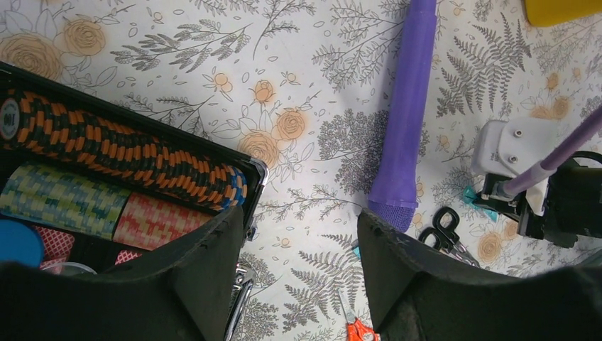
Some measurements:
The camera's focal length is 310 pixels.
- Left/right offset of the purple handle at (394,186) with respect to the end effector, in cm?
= right: 8.9
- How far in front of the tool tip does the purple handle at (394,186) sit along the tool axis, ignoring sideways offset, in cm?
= 9.5
